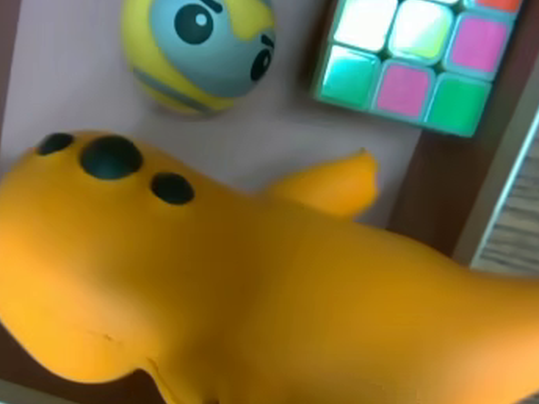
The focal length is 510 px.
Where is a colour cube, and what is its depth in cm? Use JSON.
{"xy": [423, 25], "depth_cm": 16.2}
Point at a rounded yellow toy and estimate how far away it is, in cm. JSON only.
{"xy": [196, 13], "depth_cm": 16.6}
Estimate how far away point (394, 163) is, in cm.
23.0
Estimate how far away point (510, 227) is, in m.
0.235
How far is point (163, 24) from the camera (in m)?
0.168
